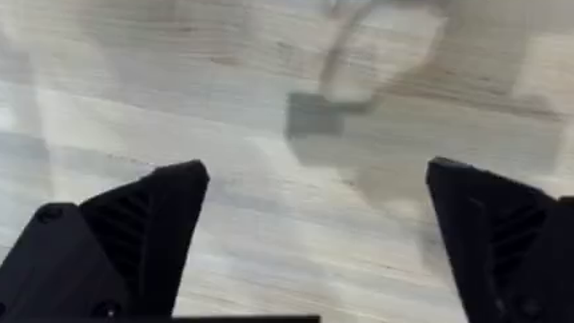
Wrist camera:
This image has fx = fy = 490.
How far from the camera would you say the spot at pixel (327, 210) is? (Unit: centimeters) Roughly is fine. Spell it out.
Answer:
thirty-nine centimetres
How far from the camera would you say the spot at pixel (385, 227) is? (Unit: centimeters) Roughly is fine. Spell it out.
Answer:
thirty-eight centimetres
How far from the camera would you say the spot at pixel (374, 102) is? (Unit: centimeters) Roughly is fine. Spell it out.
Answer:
thirty-six centimetres
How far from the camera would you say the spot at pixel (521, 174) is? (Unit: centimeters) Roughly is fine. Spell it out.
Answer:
thirty-five centimetres
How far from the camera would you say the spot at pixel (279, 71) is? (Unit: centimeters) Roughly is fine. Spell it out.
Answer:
thirty-seven centimetres
